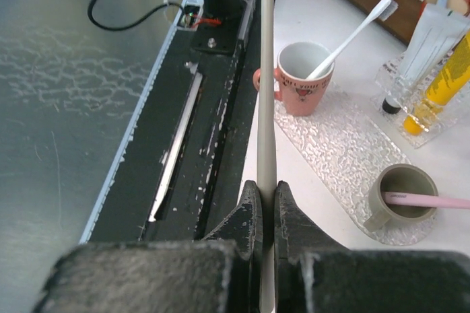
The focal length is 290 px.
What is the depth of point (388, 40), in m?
0.50
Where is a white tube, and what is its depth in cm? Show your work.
Location: (444, 26)
Opposite edges: (414, 86), (451, 10)
Apparent size = √((451 − 414)² + (86 − 10)²) = 85 px
True size ≈ 9.0 cm
Depth = focal length × true size / apparent size = 290 × 9.0 / 85 = 30.7 cm
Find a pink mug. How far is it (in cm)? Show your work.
Location: (301, 91)
Opposite edges: (289, 113), (312, 42)
Apparent size = √((312 − 289)² + (113 − 42)²) = 75 px
True size ≈ 9.6 cm
Depth = focal length × true size / apparent size = 290 × 9.6 / 75 = 37.1 cm
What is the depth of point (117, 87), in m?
0.43
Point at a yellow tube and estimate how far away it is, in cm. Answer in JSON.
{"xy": [466, 60], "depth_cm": 29.2}
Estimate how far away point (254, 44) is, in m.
0.50
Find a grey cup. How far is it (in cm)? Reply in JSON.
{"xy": [402, 178], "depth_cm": 33.4}
